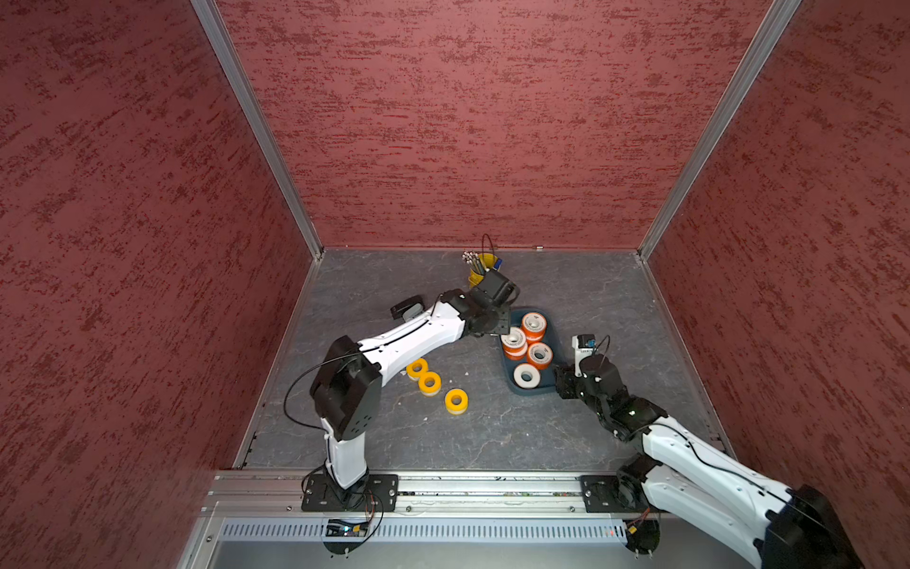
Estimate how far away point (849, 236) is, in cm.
60.6
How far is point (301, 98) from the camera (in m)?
0.866
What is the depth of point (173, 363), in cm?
65.9
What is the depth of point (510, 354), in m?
0.946
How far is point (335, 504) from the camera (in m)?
0.689
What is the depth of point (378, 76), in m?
0.820
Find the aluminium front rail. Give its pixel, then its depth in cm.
(539, 491), 76.8 cm
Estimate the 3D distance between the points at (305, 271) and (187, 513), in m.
0.720
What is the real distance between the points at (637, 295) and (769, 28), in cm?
71.0
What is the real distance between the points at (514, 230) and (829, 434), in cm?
88.8
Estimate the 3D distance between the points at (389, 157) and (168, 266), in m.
0.582
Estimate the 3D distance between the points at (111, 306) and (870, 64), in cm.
130.0
